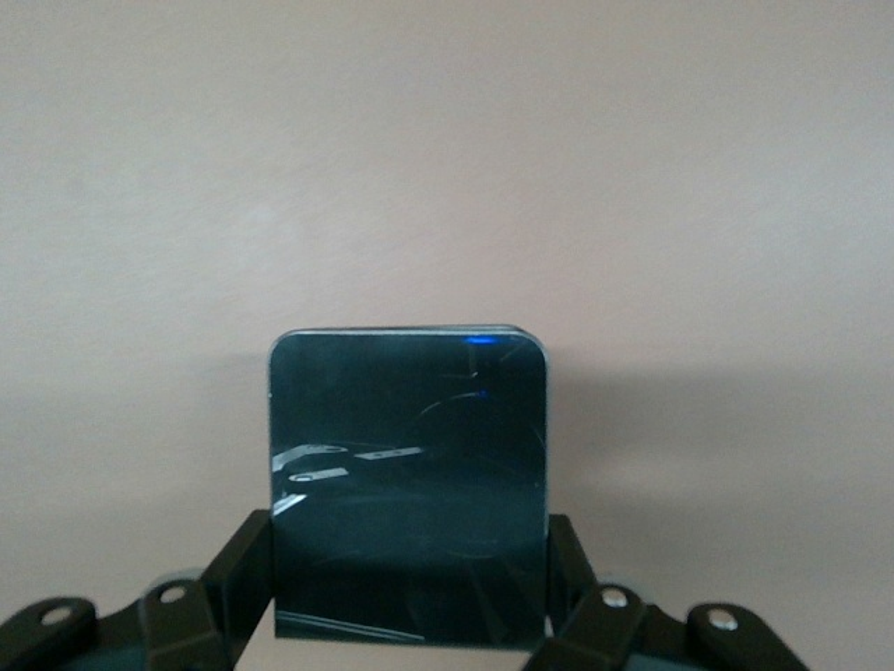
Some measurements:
The black phone at (408, 432) less wide than 4.1 cm? Return a boolean.
False
